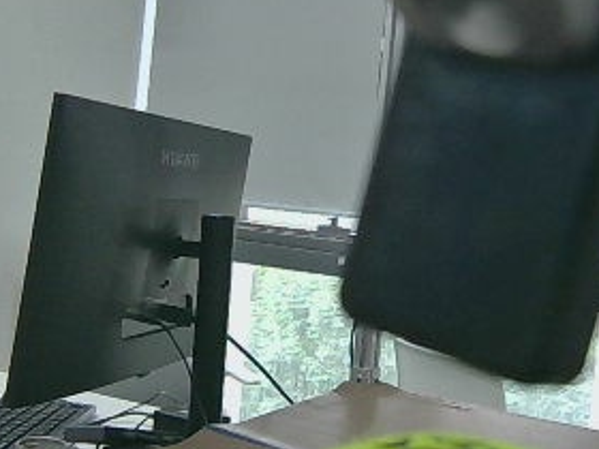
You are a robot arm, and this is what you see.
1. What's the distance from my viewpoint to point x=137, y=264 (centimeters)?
About 117.7 cm
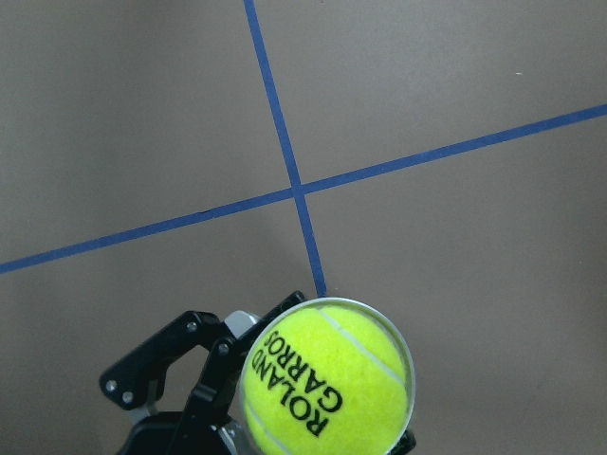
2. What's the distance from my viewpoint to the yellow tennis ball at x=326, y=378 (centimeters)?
About 14.9 cm
